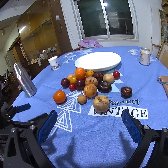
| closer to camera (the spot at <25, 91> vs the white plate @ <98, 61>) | spot at <25, 91> |
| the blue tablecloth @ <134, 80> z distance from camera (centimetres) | 27 |
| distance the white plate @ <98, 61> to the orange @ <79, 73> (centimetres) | 21 |
